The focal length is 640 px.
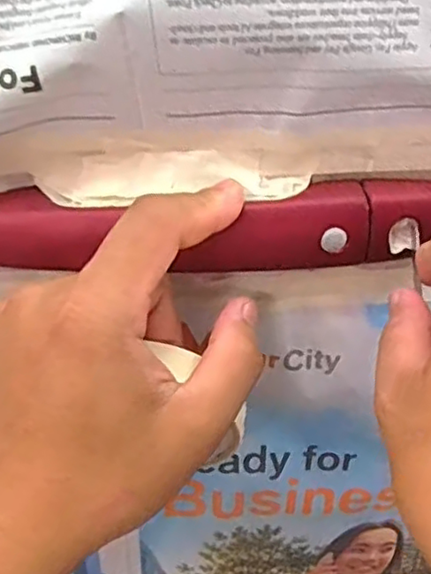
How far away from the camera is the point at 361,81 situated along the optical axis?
25.5cm

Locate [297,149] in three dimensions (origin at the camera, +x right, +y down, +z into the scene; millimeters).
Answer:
(35, -54, 273)

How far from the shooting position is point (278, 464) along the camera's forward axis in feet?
1.146

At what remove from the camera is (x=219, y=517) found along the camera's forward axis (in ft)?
1.191

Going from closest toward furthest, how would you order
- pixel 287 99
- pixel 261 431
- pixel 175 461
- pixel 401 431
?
pixel 401 431, pixel 175 461, pixel 287 99, pixel 261 431

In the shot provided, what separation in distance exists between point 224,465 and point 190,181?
15.9 centimetres

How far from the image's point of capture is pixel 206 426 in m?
0.237

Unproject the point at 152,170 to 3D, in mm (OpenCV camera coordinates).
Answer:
(-24, -45, 281)

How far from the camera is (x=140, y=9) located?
0.245m

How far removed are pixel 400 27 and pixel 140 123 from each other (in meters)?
0.104

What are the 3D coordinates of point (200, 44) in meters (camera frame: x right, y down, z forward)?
(-0.004, -0.083, 0.249)

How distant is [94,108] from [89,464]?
13.5cm

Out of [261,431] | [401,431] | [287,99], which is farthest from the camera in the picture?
[261,431]

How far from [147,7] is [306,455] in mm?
227

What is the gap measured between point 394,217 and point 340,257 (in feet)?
0.092

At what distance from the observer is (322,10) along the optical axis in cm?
24.5

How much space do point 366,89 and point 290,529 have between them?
252 millimetres

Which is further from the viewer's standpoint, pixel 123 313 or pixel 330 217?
pixel 330 217

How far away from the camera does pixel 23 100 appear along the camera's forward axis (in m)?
0.260

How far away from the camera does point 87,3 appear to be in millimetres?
249

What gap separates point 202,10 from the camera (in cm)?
24.5

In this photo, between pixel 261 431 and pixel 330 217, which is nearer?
pixel 330 217

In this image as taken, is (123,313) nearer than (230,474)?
Yes
